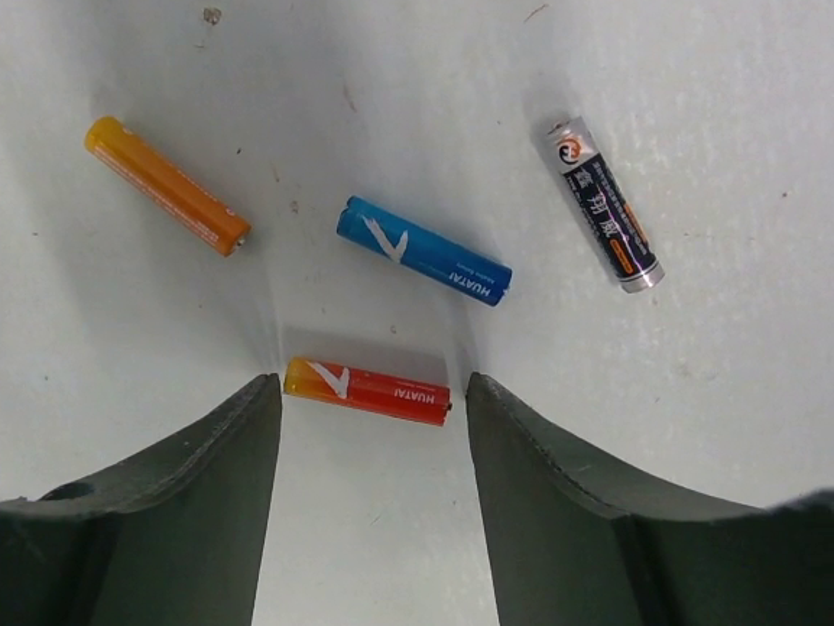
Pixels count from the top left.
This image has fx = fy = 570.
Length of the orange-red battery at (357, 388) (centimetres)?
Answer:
4.4 centimetres
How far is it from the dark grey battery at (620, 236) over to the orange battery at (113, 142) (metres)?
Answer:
0.120 metres
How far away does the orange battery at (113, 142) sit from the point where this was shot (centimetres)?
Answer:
13.3 centimetres
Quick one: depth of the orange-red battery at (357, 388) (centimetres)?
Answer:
14.8 centimetres
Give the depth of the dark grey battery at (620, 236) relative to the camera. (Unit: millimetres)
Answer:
127 millimetres
